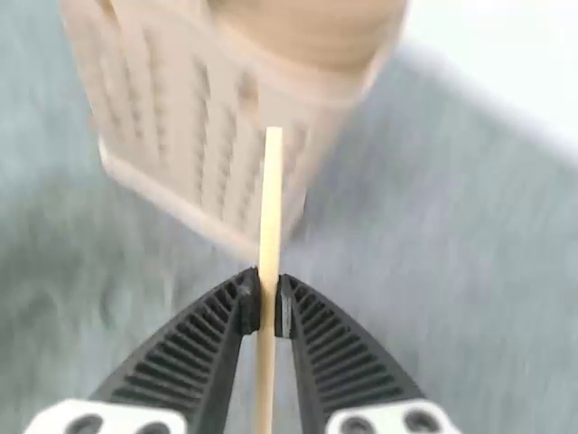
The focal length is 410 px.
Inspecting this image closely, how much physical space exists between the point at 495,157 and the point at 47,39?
1.302 ft

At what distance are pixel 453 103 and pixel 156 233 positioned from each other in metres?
0.311

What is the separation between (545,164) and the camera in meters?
0.401

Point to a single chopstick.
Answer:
(269, 200)

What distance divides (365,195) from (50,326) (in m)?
0.230

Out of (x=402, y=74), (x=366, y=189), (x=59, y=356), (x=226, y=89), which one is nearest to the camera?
(x=226, y=89)

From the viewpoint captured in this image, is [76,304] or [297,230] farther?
[297,230]

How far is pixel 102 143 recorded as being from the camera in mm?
275

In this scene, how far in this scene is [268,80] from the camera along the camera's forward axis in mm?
163

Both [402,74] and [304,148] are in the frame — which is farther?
[402,74]

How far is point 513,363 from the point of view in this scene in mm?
291

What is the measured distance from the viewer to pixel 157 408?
0.253 ft

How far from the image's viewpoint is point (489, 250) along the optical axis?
0.334 m

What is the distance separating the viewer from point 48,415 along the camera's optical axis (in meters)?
0.071

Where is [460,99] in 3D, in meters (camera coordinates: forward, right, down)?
(0.414, 0.164, -0.120)

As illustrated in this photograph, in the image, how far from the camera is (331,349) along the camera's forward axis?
9.4 centimetres

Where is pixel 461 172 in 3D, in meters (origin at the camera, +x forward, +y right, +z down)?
(0.366, 0.146, -0.041)

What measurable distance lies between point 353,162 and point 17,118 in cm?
24.8
